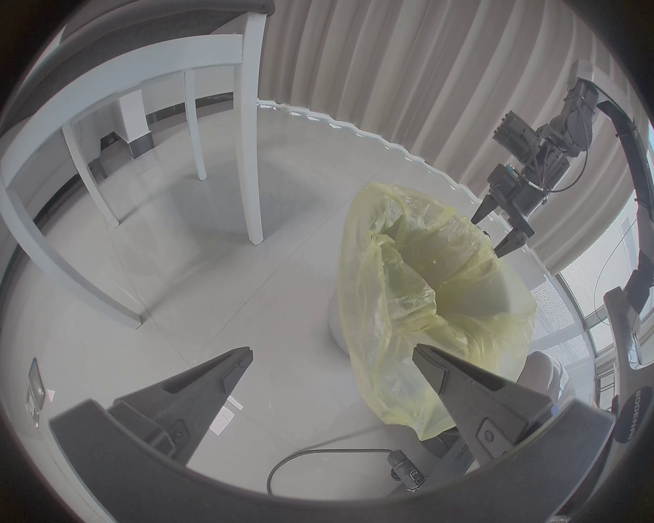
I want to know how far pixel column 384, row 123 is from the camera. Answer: Around 1026 millimeters
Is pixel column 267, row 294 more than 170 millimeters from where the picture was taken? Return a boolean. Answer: True
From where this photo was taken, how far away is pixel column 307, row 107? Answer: Around 1184 millimeters
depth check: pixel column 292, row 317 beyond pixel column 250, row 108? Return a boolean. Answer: True
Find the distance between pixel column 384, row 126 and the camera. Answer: Around 1031 millimeters
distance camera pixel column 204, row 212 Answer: Around 425 millimeters
